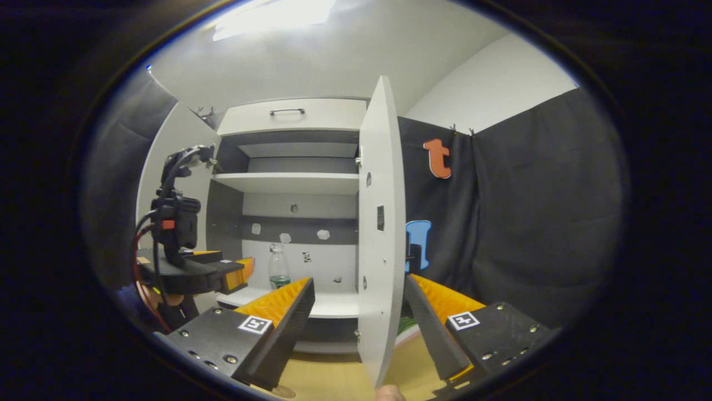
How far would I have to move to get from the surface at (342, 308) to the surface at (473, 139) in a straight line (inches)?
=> 52.7 in.
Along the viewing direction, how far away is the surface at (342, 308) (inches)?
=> 18.6 in.
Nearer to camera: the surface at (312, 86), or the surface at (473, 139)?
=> The surface at (473, 139).
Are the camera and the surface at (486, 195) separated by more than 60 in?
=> No.
